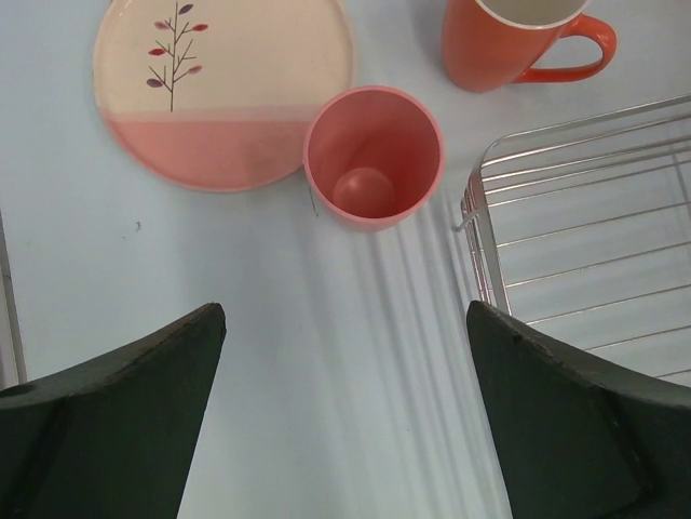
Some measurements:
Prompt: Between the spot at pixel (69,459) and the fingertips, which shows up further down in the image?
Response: The spot at pixel (69,459) is further down in the image.

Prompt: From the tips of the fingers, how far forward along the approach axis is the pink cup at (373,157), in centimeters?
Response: Roughly 18.1 centimeters ahead of the tips.

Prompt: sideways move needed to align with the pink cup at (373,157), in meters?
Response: 0.020 meters to the right, more or less.

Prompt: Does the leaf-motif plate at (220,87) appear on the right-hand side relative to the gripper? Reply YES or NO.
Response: NO

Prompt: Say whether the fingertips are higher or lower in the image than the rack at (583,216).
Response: In the image, the fingertips appear lower than the rack at (583,216).

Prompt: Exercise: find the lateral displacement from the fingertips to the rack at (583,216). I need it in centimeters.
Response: 19.1 centimeters to the right.

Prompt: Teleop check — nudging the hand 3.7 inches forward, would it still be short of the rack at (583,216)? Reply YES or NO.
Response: YES

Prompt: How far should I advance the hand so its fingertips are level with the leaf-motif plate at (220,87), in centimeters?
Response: The leaf-motif plate at (220,87) is 24.2 centimeters ahead.

